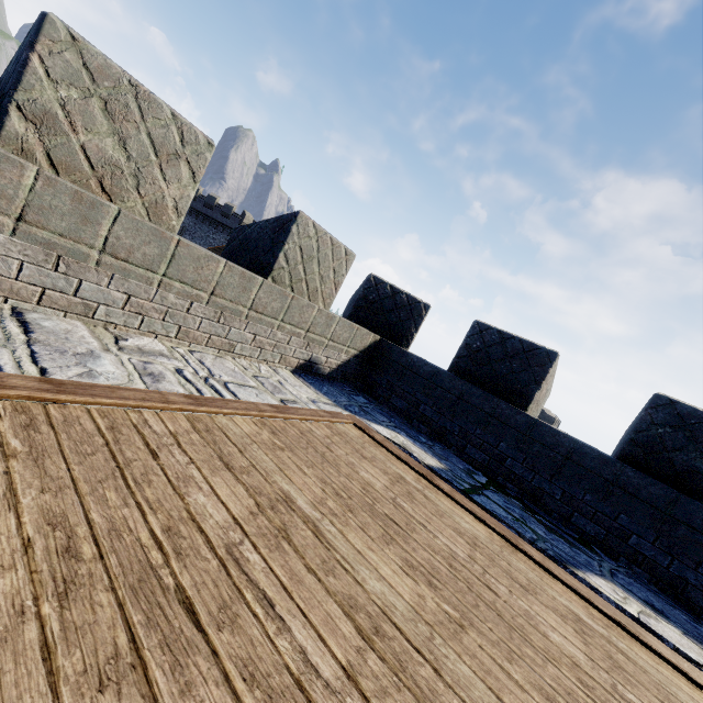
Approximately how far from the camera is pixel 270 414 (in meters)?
3.04

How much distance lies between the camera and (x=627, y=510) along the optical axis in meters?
4.08

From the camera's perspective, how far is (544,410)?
40.4 m

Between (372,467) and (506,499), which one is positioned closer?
(372,467)

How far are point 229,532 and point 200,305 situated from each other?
2746 mm

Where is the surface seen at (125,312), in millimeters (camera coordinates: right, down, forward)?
(-2088, -361, 3252)

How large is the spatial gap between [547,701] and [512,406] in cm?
381

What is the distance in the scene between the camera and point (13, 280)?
2.62 meters

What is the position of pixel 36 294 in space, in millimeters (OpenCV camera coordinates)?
(-2460, -442, 2748)

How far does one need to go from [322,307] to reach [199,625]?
15.1 ft

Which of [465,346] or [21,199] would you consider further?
[465,346]

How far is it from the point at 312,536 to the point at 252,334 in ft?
9.84

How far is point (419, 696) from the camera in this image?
4.16 ft

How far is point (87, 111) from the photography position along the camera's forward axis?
107 inches

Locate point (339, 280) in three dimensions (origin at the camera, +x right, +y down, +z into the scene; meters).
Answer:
(-0.18, -1.10, 5.48)

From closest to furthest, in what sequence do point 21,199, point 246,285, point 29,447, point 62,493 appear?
point 62,493 → point 29,447 → point 21,199 → point 246,285

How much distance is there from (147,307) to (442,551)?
129 inches

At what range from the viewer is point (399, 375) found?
6.07m

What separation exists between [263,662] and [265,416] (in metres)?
1.99

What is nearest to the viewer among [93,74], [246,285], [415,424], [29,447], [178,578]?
[178,578]

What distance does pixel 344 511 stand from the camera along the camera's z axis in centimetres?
219

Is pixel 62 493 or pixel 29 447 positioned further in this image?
pixel 29 447

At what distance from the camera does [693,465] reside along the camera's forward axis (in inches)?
160
